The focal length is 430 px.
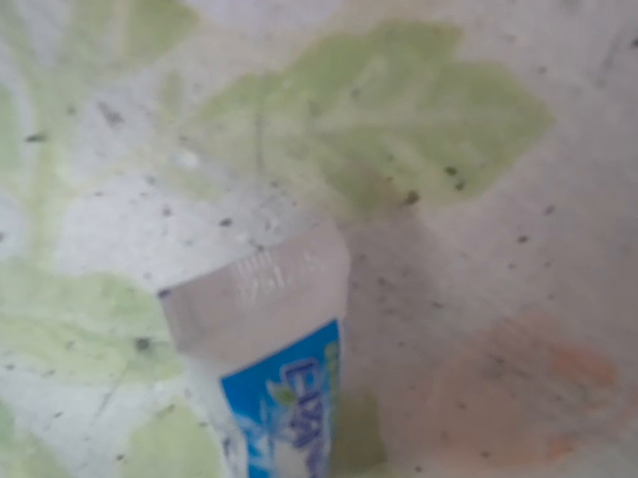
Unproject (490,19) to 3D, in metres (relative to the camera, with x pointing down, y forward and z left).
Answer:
(-0.031, 0.069, -0.026)

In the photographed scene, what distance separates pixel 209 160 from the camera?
0.08 meters

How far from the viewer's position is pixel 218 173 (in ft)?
0.26

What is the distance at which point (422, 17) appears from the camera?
0.228 feet

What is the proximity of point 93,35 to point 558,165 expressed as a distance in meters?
0.08

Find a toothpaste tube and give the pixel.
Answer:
(278, 399)

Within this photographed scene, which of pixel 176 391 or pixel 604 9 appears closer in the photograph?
pixel 604 9

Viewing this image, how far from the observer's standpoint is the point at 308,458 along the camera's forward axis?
0.07 m

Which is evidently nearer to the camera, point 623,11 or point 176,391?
point 623,11

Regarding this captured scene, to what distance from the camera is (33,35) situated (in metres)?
0.07

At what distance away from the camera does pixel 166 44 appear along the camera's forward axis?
71mm

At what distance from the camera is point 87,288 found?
8.9 centimetres

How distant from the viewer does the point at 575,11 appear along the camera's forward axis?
69 mm

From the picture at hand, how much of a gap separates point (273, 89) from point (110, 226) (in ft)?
0.14

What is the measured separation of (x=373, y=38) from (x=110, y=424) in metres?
0.10

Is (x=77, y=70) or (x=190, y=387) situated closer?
(x=77, y=70)

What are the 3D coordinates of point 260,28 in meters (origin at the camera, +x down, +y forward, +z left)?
(-0.032, 0.070, 0.010)

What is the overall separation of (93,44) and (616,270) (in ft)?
0.33
